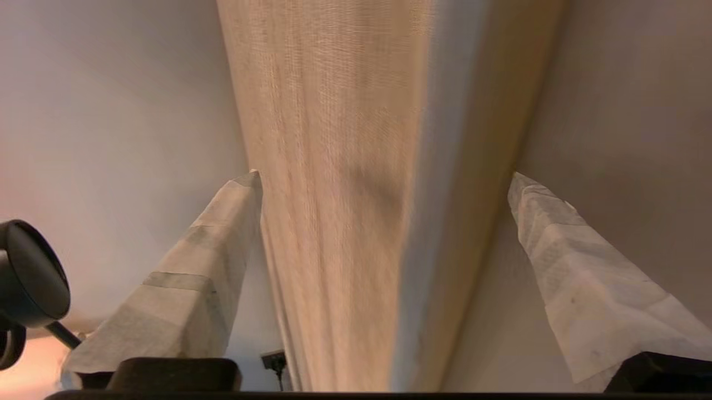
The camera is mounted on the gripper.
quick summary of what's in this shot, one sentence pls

Two tape-wrapped gripper fingers are open on either side of a beige hanging fabric, with a pale wall behind and a round black object at the left edge.

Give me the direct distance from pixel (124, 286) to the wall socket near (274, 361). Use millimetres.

Around 410 mm.

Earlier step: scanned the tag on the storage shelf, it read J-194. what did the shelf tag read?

J-194

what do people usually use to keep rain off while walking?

An umbrella

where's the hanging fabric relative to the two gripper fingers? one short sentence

The fabric hangs between the two fingers.

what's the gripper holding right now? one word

Nothing

